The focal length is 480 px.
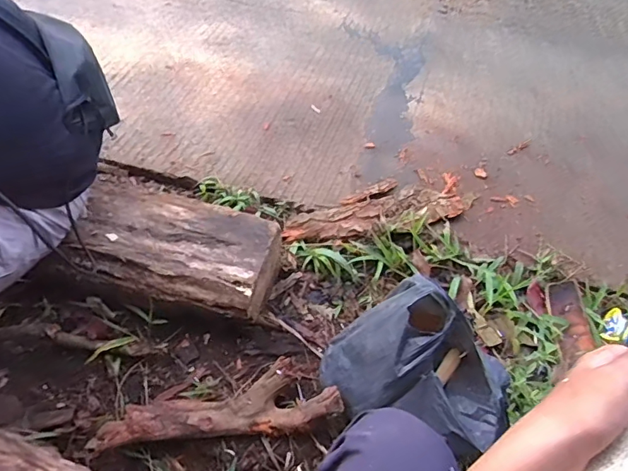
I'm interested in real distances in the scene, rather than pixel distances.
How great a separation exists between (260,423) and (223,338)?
199 mm

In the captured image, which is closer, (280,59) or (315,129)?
(315,129)

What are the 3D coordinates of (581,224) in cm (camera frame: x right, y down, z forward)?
(63.5, -2.6, 111.1)

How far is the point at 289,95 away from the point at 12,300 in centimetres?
83.2

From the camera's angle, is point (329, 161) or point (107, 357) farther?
point (329, 161)

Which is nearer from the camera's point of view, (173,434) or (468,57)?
(173,434)

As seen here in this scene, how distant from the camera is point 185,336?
95.5 cm

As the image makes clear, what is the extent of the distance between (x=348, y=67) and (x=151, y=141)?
606 millimetres

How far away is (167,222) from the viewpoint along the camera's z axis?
93.2cm

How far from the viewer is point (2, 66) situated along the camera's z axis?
2.316 ft

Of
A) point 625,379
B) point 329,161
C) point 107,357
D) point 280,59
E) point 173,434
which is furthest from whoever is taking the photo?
point 280,59

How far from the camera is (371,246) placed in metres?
1.05

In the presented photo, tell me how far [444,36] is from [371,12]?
0.28 m

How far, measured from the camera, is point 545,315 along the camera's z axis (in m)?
0.96

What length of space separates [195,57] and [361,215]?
0.79 meters

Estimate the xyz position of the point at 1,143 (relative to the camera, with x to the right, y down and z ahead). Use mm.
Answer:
(-451, -134, 726)

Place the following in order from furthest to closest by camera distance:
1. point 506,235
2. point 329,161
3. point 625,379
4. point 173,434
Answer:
point 329,161 → point 506,235 → point 173,434 → point 625,379

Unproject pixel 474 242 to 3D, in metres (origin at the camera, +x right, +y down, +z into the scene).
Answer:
(0.361, 0.015, 1.063)

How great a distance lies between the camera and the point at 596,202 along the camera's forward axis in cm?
111.7

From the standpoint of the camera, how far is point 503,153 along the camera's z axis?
4.069ft

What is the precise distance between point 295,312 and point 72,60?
60.5cm

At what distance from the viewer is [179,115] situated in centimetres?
132.6

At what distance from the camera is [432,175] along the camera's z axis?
1.19 m
